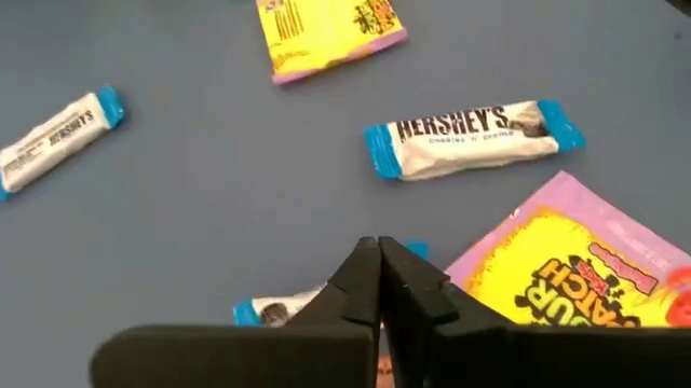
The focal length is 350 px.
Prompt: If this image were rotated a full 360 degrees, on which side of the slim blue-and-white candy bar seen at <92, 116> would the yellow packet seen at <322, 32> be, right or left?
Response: right

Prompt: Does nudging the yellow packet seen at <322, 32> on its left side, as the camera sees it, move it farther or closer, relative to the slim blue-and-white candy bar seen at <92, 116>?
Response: farther

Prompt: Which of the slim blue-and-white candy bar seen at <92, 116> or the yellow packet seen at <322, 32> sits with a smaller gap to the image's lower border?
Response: the slim blue-and-white candy bar

